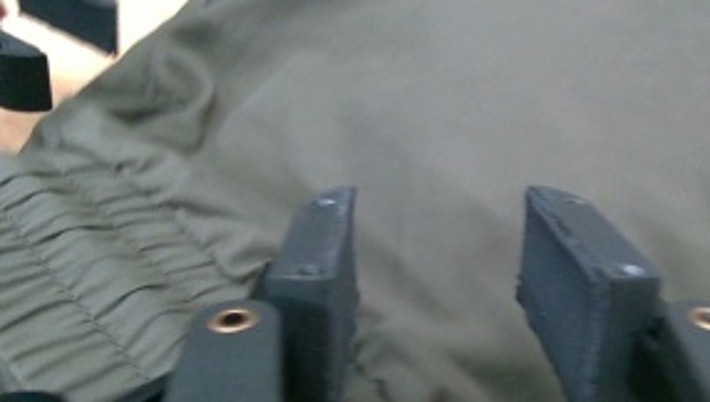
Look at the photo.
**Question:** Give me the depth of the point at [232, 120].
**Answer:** 22.8 cm

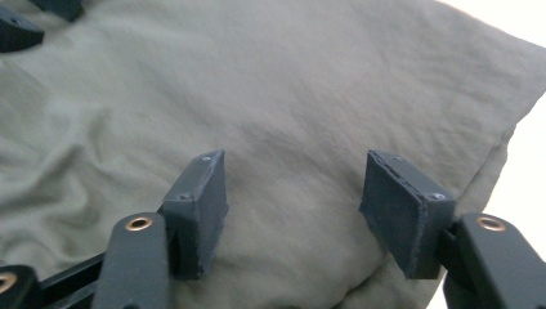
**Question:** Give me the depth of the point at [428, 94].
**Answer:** 14.9 cm

